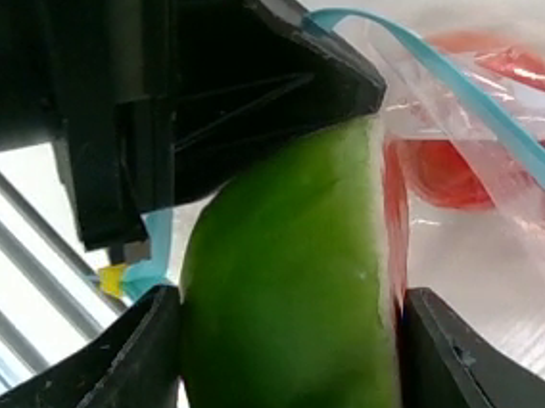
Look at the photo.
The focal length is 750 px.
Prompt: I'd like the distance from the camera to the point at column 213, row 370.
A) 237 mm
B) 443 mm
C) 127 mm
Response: C) 127 mm

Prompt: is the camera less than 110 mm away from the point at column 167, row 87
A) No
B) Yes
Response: A) No

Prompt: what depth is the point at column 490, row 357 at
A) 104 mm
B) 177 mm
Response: A) 104 mm

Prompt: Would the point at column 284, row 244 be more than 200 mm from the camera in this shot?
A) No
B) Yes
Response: A) No

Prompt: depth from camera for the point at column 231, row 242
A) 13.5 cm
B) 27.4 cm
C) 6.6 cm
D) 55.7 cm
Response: A) 13.5 cm

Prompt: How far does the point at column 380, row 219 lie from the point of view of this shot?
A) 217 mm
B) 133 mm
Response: B) 133 mm

